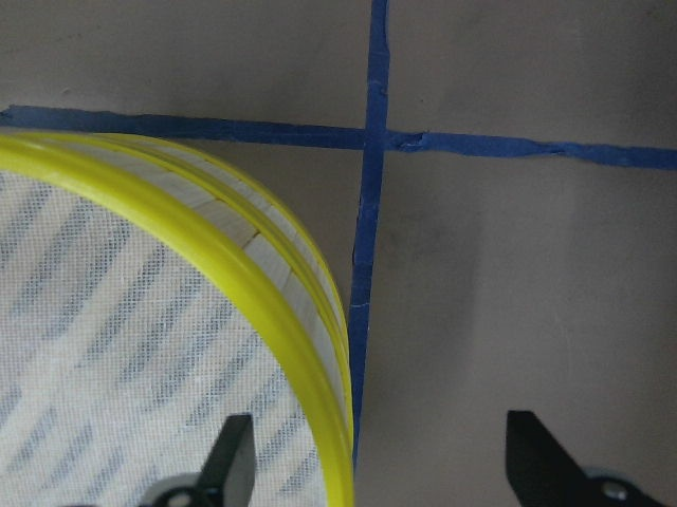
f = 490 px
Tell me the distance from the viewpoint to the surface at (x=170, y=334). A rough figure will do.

Estimated at 0.16 metres.

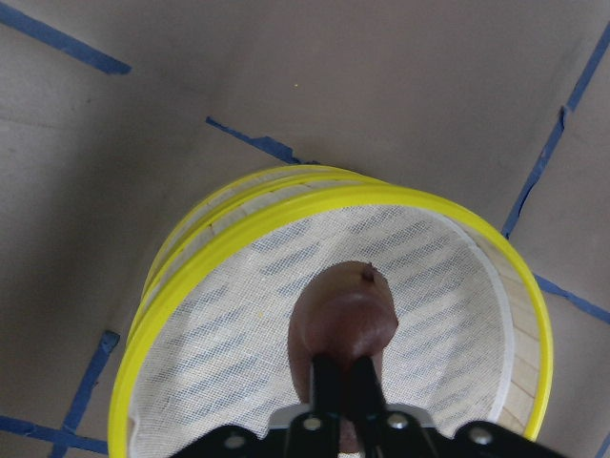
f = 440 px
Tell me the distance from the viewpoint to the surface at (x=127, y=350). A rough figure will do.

Estimated at 0.18 metres.

